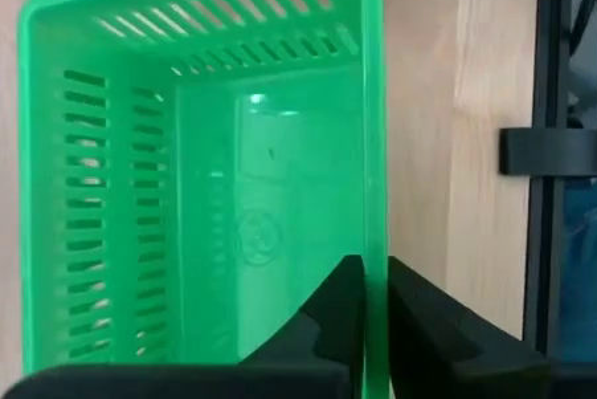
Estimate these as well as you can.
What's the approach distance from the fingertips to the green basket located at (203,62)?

8.1 centimetres

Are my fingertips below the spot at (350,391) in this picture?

no

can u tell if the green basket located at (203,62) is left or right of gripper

left

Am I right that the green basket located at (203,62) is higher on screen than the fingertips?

yes

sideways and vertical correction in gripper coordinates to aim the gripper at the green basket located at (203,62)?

6.1 centimetres to the left, 4.9 centimetres up

